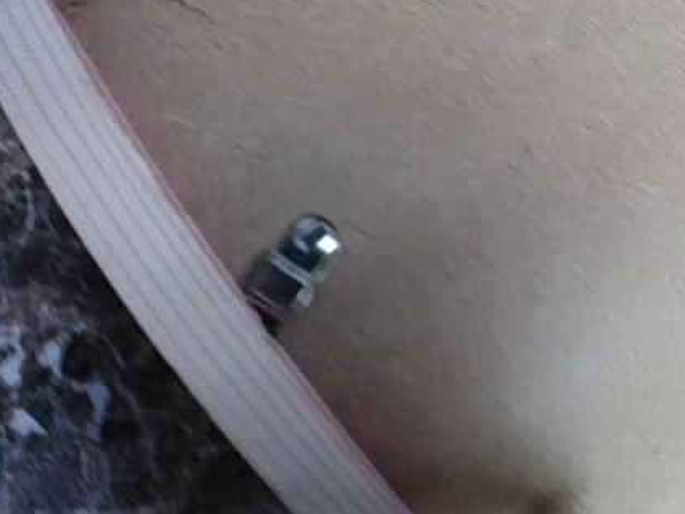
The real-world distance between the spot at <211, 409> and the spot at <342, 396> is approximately 0.021 meters.
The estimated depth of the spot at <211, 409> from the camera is 0.085 meters.
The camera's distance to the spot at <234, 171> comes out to 0.086 meters.
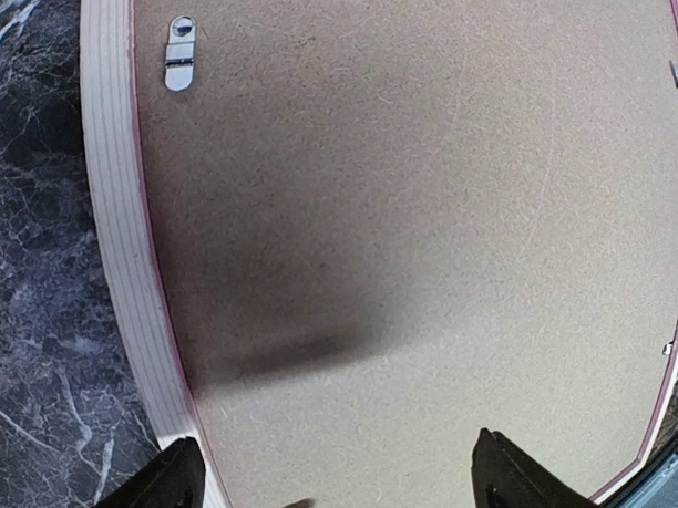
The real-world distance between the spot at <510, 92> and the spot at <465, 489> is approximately 0.176 meters.
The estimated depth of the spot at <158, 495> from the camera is 0.064 meters.
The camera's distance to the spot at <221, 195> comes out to 0.099 meters.
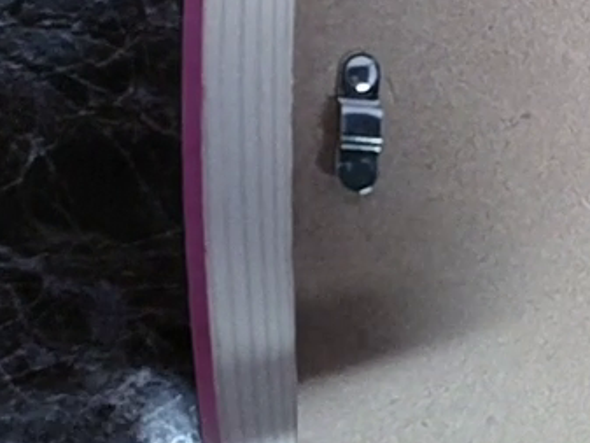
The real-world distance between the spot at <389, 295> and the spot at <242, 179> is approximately 0.037 meters.
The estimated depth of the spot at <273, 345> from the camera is 0.109 meters.
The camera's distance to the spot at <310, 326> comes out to 0.111 meters.
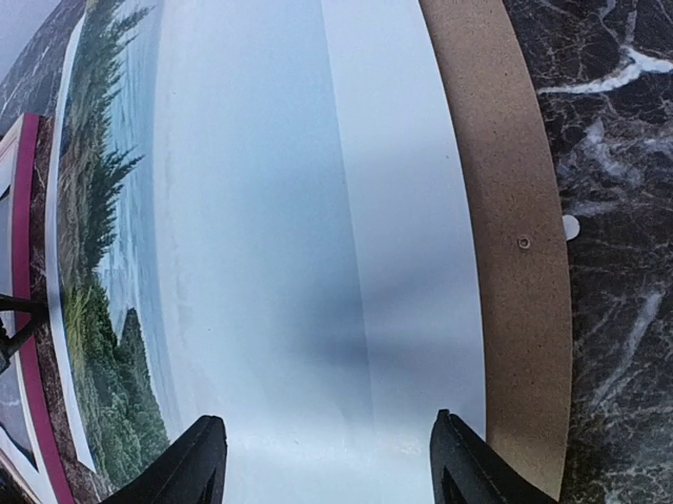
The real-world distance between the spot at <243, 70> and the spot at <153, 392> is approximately 0.165 meters.
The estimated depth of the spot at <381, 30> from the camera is 0.118 meters.
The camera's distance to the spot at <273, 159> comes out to 0.135 meters.
